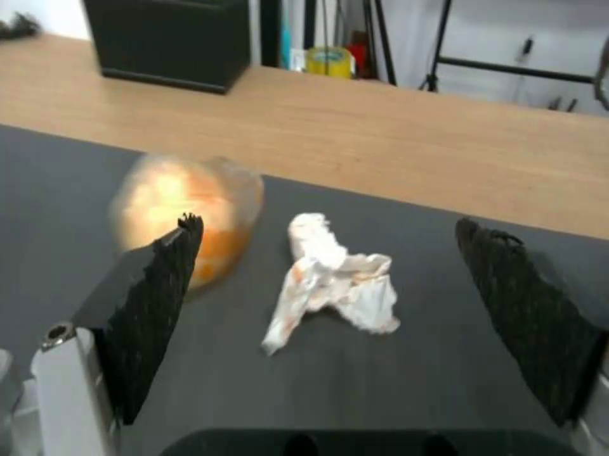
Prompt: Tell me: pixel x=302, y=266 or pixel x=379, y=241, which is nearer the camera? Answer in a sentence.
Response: Out of pixel x=302, y=266 and pixel x=379, y=241, closest to the camera is pixel x=302, y=266.

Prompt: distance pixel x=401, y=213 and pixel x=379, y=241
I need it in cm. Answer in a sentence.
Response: The segment joining pixel x=401, y=213 and pixel x=379, y=241 has a length of 4.0 cm.

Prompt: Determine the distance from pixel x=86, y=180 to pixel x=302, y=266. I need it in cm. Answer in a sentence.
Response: Pixel x=302, y=266 lies at a distance from pixel x=86, y=180 of about 22.8 cm.

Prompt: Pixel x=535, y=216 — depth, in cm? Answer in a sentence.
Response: Measured from the camera, pixel x=535, y=216 is 29.5 cm away.

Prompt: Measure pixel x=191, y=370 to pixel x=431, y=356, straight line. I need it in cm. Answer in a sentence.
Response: Taking depth into account, pixel x=191, y=370 and pixel x=431, y=356 are 14.3 cm apart.

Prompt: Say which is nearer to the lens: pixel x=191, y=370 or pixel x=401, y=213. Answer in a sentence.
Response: Checking pixel x=191, y=370 against pixel x=401, y=213, the one with less depth is pixel x=191, y=370.

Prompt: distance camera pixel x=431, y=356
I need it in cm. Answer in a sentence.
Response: The depth of pixel x=431, y=356 is 19.1 cm.

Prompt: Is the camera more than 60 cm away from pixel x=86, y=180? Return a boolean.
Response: false

